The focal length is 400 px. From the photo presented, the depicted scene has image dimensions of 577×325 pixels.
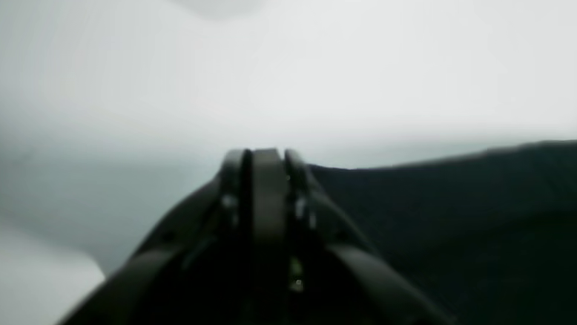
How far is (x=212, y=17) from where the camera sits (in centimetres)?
29.5

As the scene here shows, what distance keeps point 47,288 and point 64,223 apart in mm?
38

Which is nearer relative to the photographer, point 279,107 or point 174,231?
point 174,231

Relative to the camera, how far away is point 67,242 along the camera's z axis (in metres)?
0.228

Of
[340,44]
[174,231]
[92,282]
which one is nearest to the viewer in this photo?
[174,231]

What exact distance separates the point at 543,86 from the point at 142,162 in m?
0.319

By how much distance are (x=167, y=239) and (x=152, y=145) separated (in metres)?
0.186

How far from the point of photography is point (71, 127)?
247 millimetres

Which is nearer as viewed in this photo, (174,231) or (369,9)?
(174,231)

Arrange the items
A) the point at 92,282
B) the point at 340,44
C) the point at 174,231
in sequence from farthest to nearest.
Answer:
the point at 340,44, the point at 92,282, the point at 174,231

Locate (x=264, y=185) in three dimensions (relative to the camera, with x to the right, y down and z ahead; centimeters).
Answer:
(-0.6, 0.6, 10.3)

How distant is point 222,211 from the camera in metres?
0.092

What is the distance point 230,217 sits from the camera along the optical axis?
94 millimetres

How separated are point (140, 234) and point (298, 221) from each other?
171mm

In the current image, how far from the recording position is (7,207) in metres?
0.225

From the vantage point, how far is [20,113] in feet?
0.796

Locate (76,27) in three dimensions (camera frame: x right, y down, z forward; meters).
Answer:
(-0.145, -0.092, 0.269)

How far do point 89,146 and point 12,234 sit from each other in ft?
0.222

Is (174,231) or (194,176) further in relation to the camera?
(194,176)

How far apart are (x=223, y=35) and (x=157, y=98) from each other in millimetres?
69

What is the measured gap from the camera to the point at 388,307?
0.218 ft

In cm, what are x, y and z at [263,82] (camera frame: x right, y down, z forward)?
(-1.8, -5.6, 28.7)

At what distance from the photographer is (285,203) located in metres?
0.101
